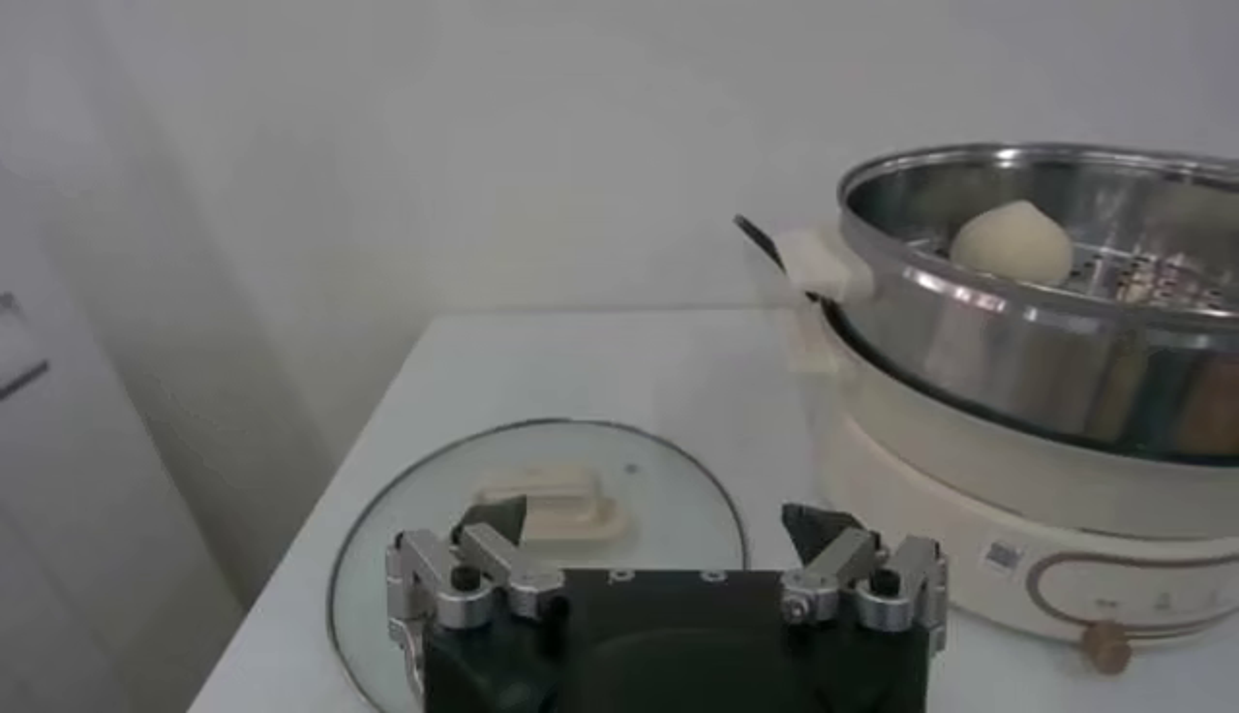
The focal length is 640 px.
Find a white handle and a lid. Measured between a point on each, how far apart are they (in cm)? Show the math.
White handle: pixel (827, 270), depth ~ 38.1 cm
Lid: pixel (608, 516), depth ~ 43.5 cm
Difference in the image plane ~ 20.8 cm
Depth difference = 43.5 - 38.1 = 5.4 cm
Total distance = sqrt(difference in the image plane**2 + depth difference**2) = sqrt(20.8**2 + 5.4**2) = 21.5 cm
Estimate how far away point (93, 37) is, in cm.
60.9
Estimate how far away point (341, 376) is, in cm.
80.3
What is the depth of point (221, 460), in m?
0.881
